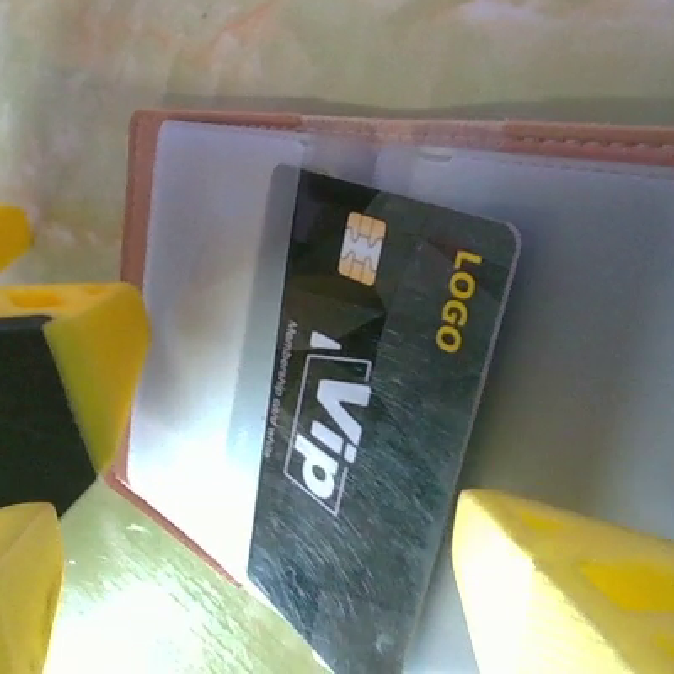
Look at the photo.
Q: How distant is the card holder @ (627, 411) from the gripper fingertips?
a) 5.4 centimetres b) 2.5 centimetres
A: a
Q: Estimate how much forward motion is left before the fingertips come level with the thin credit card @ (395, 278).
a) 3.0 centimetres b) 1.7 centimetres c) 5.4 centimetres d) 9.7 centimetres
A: a
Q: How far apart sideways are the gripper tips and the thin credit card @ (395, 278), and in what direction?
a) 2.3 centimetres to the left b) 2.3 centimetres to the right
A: b
